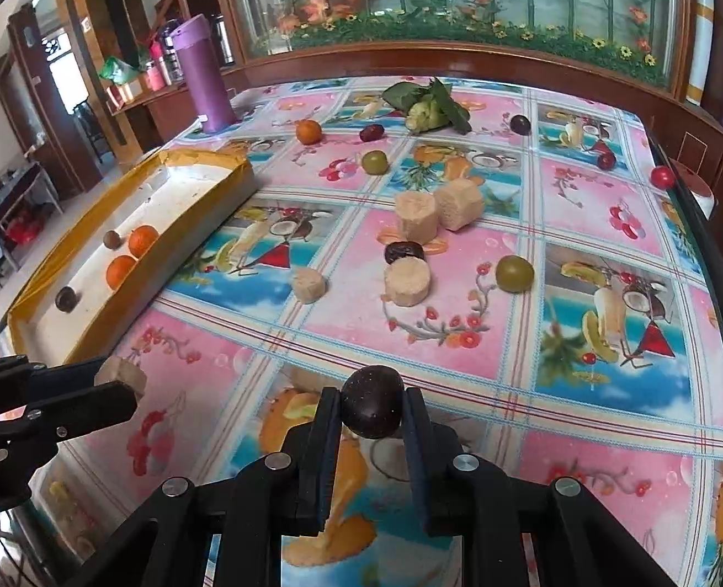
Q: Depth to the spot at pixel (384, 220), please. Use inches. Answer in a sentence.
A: In this image, the depth of the spot at pixel (384, 220) is roughly 11 in.
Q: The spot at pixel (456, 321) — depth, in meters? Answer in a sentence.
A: Measured from the camera, the spot at pixel (456, 321) is 0.20 m away.
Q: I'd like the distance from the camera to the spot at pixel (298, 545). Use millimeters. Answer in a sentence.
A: The spot at pixel (298, 545) has a depth from the camera of 127 mm.
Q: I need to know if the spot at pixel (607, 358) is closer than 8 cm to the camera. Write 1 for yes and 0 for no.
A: 0
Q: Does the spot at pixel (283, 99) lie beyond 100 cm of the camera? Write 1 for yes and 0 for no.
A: 0
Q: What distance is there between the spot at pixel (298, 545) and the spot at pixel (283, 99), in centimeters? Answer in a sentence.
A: The spot at pixel (283, 99) lies at a distance from the spot at pixel (298, 545) of about 63 cm.
